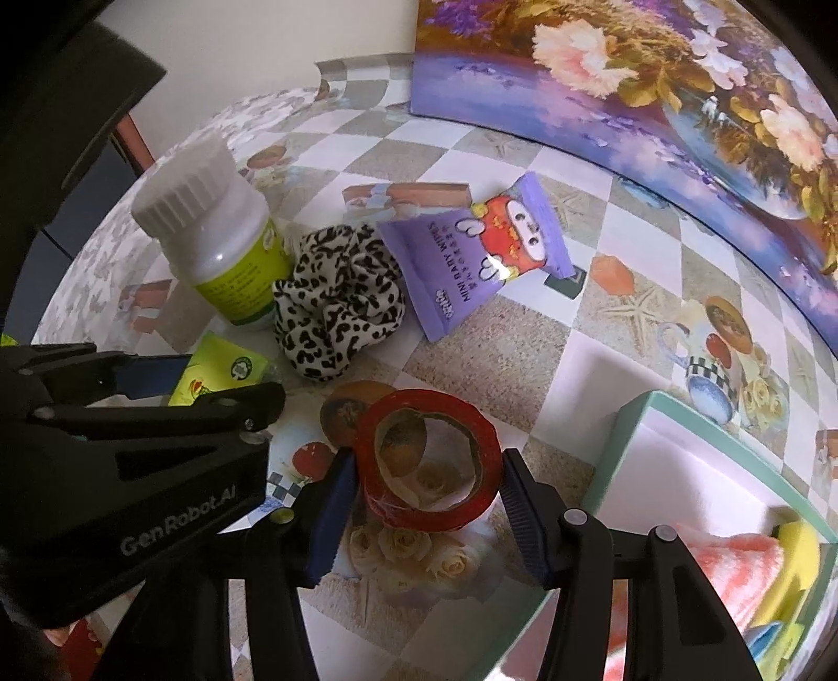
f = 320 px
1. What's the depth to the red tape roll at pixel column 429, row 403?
4.7 inches.
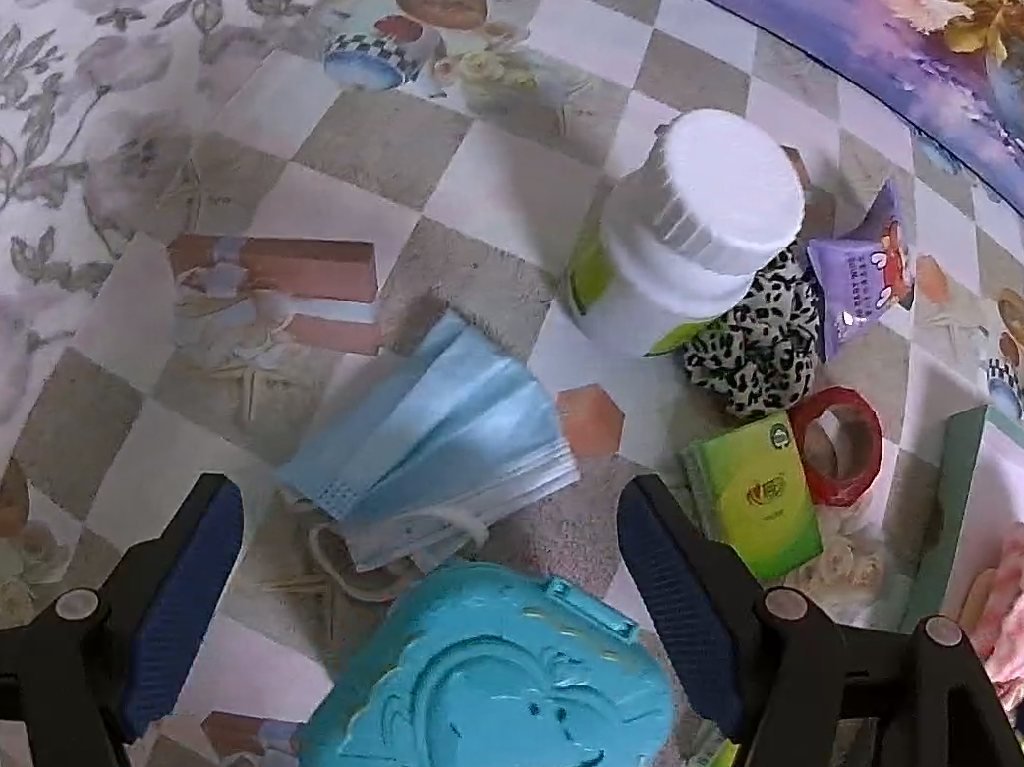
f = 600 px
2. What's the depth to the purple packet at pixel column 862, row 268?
8.8 inches.
